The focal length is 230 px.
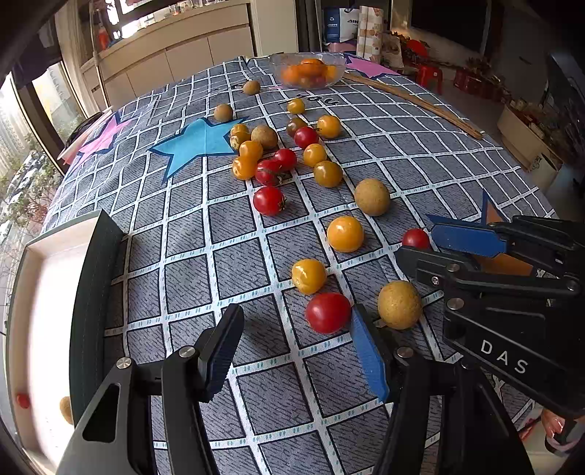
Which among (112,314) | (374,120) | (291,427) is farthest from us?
(374,120)

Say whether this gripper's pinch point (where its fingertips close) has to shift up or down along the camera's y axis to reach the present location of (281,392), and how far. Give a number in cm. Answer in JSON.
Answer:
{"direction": "down", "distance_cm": 4.3}

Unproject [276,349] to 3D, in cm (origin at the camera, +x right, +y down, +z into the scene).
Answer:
(-1.1, 5.6, 11.7)

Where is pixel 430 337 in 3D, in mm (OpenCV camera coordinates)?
(82, 53, 112)

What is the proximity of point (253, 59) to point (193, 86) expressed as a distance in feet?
0.550

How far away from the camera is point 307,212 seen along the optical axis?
0.539 feet

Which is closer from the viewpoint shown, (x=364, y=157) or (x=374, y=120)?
(x=364, y=157)

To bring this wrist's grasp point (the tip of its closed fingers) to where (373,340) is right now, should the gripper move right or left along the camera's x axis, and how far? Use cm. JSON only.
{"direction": "right", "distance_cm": 3.3}

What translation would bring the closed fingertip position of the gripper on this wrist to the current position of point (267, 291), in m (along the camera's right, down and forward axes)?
(-0.017, -0.009, 0.004)

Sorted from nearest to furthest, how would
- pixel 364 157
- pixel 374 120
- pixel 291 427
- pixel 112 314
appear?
pixel 291 427 → pixel 112 314 → pixel 364 157 → pixel 374 120

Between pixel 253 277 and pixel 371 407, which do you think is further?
pixel 253 277

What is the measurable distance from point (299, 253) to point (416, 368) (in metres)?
0.101

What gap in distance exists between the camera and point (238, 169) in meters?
0.174

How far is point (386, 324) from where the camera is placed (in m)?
0.113

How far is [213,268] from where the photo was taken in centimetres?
14.6

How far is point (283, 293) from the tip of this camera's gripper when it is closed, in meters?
0.012

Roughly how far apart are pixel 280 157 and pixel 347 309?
0.130 metres

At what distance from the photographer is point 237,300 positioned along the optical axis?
13.3cm

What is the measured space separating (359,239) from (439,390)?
3.86 inches

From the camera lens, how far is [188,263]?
0.148 metres

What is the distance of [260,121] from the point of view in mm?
240

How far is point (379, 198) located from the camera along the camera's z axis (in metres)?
0.145

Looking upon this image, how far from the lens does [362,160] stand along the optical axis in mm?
190

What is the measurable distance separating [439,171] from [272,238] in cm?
17.9

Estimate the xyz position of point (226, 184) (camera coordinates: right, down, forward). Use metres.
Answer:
(-0.059, -0.056, 0.184)

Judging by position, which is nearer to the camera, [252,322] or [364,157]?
[252,322]

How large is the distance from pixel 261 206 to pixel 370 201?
75 mm
